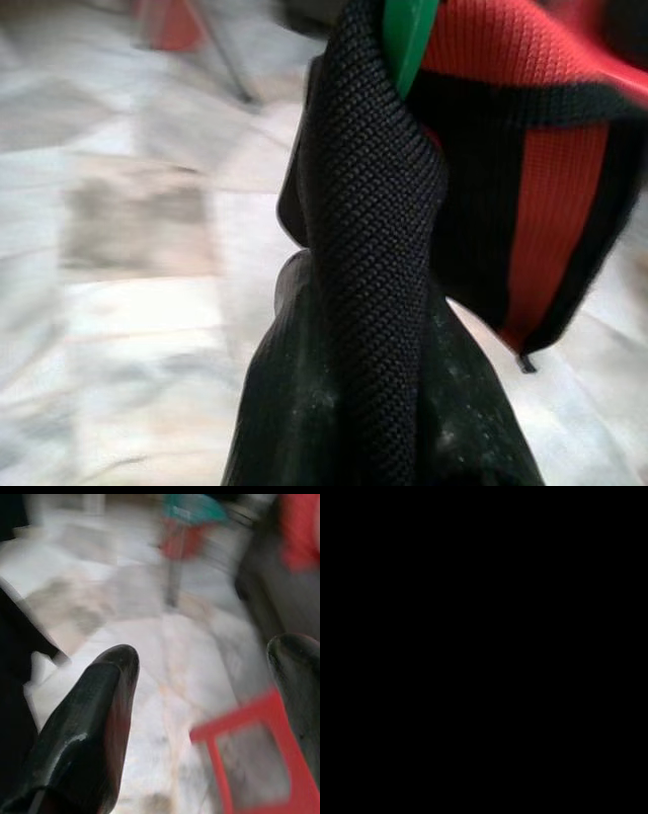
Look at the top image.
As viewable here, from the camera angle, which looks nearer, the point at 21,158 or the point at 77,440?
the point at 77,440

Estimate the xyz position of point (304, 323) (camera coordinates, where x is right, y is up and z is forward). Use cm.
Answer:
(-0.3, -1.2, 6.3)

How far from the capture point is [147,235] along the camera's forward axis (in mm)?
828

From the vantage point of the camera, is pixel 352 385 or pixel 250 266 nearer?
pixel 352 385

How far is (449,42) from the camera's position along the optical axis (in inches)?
2.37

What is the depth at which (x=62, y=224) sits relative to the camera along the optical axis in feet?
2.702

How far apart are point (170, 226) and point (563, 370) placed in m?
0.844

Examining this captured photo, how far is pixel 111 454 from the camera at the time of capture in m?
0.633

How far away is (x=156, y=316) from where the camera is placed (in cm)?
76.0

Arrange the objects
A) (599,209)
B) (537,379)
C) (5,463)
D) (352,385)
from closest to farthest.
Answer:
(352,385) → (599,209) → (5,463) → (537,379)

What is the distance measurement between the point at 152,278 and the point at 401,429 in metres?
0.815

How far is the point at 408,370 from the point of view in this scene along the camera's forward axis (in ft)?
0.182

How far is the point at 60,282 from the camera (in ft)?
2.547

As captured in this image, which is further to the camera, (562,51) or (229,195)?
(229,195)

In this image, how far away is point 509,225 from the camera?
0.279 ft

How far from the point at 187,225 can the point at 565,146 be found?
2.772 ft

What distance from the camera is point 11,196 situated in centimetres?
84.0

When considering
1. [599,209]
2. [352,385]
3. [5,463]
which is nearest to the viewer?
[352,385]

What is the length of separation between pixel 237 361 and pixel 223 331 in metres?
0.061

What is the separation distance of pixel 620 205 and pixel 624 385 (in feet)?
3.092

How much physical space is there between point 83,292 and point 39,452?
0.270 m

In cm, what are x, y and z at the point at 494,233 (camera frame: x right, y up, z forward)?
(3.6, 0.2, 8.8)

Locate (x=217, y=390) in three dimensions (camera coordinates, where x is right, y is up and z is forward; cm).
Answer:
(-18.8, -25.5, 70.6)
